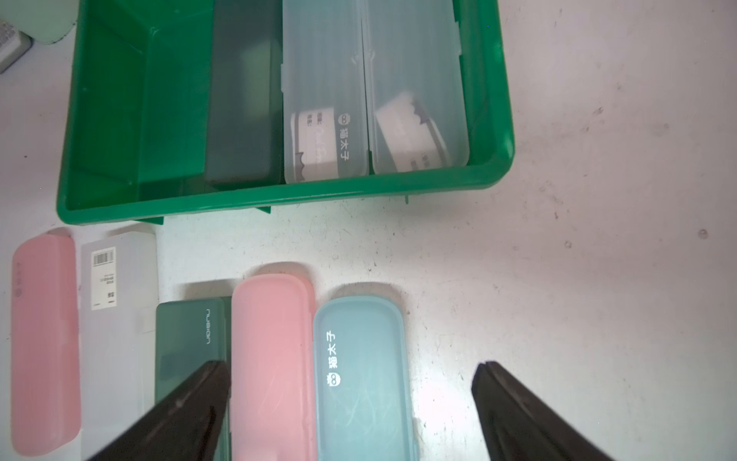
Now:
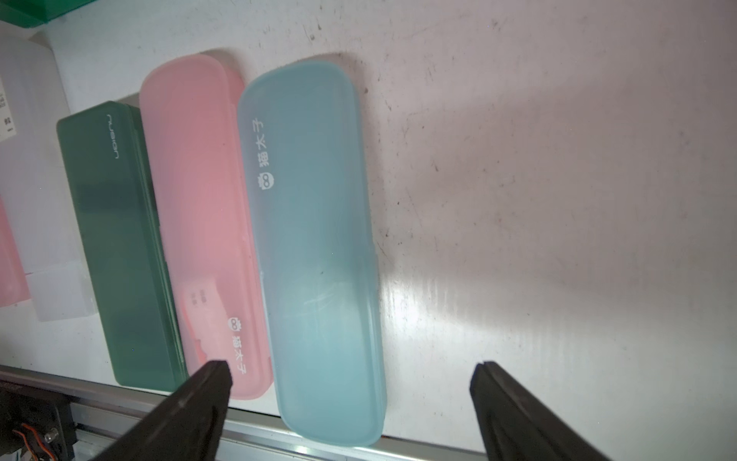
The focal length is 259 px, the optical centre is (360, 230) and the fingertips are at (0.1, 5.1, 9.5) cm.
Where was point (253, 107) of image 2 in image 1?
[328, 322]
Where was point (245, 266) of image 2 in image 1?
[306, 446]
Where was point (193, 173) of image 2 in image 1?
[270, 363]
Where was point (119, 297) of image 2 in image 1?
out of view
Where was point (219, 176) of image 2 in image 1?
[293, 369]
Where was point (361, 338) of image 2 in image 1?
out of view
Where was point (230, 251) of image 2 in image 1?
[294, 432]
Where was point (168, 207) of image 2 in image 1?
[242, 386]
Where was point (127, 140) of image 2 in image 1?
[219, 328]
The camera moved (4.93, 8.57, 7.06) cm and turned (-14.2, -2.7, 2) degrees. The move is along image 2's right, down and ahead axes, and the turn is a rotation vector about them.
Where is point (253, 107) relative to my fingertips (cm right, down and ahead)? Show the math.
Match in image 1: (328, 322)
Lens distortion: small, but non-square pixels can throw off triangulation
Estimated depth ≈ 15.9 cm
Right of the camera ≈ -6.5 cm
Down from the camera ≈ -7.0 cm
Offset = (right, down, depth) − fingertips = (-6.5, -7.0, 15.9) − (0.1, 5.1, 9.5) = (-6.6, -12.1, 6.4) cm
Between the fingers? no
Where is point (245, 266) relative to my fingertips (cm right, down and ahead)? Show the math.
Match in image 1: (306, 446)
Lens distortion: small, but non-square pixels can throw off triangulation
Estimated depth ≈ 17.7 cm
Right of the camera ≈ -7.8 cm
Down from the camera ≈ 2.3 cm
Offset = (right, down, depth) − fingertips = (-7.8, 2.3, 17.7) − (0.1, 5.1, 9.5) = (-7.9, -2.8, 8.2) cm
Between the fingers? no
